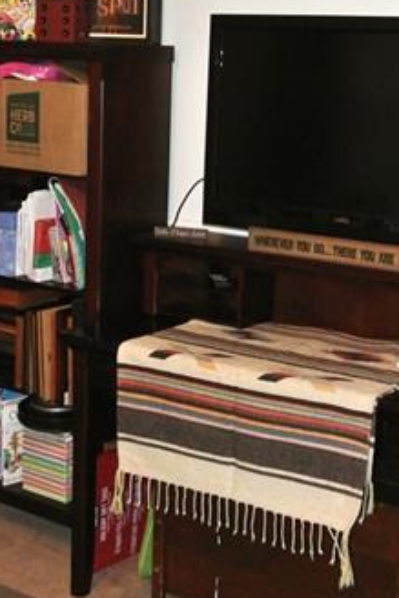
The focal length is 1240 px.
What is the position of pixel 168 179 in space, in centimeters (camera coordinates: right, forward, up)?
(-10, 388, 37)

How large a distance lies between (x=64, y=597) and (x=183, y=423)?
763 mm

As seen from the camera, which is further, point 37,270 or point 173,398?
point 37,270

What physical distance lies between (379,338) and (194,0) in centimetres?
119

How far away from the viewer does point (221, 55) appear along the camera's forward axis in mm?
3552

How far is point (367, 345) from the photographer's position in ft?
10.9

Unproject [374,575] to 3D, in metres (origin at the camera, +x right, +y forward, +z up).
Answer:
(0.44, 3.13, -0.69)

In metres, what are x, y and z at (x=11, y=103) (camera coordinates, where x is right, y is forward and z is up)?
(-0.57, 3.76, 0.60)

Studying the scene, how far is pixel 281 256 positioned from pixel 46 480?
1134 mm

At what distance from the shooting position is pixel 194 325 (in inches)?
138

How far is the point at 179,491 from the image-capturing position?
3.33 metres

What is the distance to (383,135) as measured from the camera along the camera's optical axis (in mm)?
3281

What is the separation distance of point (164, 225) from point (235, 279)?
406 millimetres

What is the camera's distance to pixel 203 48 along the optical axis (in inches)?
148

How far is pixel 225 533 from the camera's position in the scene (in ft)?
11.1

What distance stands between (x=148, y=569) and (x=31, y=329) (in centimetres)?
82

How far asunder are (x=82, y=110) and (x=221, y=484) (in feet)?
3.84

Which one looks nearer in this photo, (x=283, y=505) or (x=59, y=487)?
(x=283, y=505)

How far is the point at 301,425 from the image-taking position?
9.69 ft

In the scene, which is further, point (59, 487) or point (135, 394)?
point (59, 487)

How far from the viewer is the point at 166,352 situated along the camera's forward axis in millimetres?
3221
